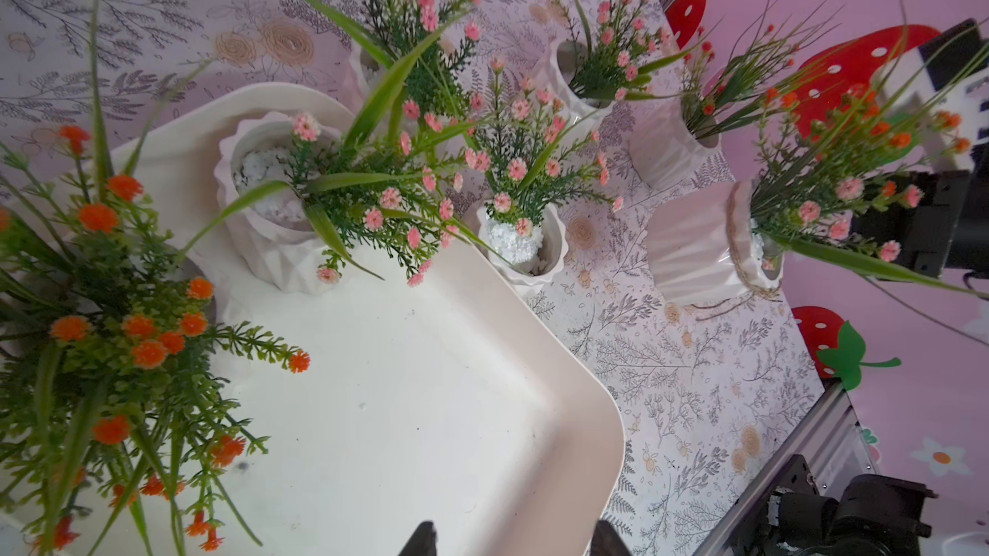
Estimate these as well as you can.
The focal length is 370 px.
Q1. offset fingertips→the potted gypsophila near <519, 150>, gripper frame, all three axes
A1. Left 0 millimetres, up 73 millimetres, forward 201 millimetres

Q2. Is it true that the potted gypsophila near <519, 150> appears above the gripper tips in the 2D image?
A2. Yes

